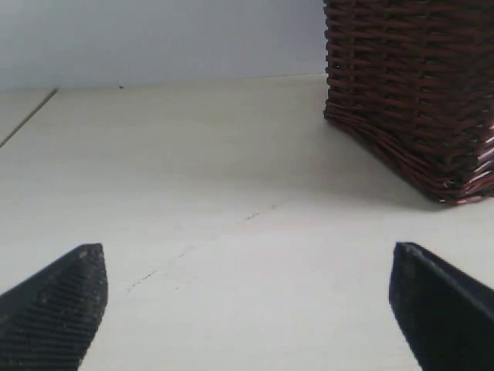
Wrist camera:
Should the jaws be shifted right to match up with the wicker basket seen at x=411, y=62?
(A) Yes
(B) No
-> (A) Yes
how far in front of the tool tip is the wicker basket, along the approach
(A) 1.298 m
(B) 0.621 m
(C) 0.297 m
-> (C) 0.297 m
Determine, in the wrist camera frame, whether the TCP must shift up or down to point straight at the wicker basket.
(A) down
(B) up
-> (B) up
